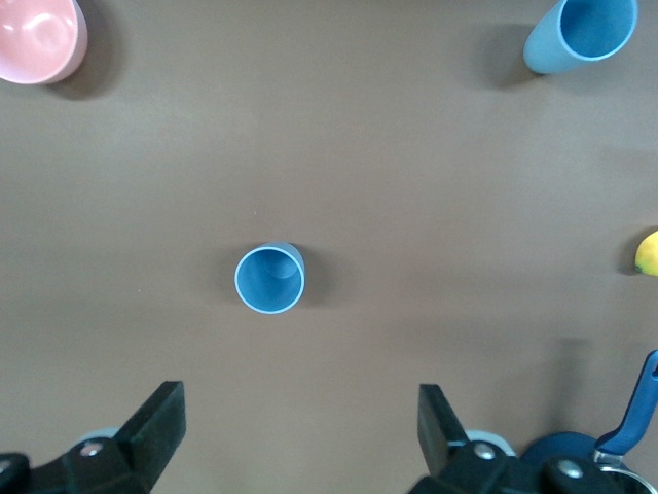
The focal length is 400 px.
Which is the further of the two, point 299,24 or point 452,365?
point 452,365

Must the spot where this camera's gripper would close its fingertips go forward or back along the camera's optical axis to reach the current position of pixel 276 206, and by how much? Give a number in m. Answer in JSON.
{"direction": "forward", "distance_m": 0.375}

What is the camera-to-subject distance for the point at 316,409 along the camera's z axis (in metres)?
0.59

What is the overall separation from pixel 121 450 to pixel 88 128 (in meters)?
0.54

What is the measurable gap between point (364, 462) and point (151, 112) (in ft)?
1.93

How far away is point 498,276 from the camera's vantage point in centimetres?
54.9

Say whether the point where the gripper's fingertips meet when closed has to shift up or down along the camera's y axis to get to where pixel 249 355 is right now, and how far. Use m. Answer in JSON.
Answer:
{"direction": "down", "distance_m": 0.095}

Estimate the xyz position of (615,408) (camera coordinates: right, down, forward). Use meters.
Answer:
(0.418, 0.235, 0.580)

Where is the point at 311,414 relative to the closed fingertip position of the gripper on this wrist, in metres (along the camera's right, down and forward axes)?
(-0.020, 0.187, 0.428)

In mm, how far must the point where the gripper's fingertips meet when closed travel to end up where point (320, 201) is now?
393

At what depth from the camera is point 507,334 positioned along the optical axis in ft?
1.85

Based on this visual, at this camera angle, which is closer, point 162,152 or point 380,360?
point 162,152

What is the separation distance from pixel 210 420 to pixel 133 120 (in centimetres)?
44.1

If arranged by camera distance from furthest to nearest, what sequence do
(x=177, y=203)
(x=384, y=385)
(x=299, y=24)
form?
(x=384, y=385), (x=177, y=203), (x=299, y=24)

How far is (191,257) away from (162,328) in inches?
4.55

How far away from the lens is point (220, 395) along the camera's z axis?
0.59 metres

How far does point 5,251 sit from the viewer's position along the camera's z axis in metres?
0.56

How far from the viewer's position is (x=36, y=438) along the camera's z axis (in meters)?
0.61

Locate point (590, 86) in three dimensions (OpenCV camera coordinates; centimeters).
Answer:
(33.2, -20.7, 50.5)

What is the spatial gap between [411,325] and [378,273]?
90mm

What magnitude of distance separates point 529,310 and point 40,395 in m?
0.73

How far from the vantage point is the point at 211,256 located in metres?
0.55

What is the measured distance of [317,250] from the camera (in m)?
0.55

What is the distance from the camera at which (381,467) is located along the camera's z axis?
605mm

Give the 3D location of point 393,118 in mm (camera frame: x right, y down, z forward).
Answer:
(80, -169, 516)

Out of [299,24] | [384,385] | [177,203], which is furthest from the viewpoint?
[384,385]
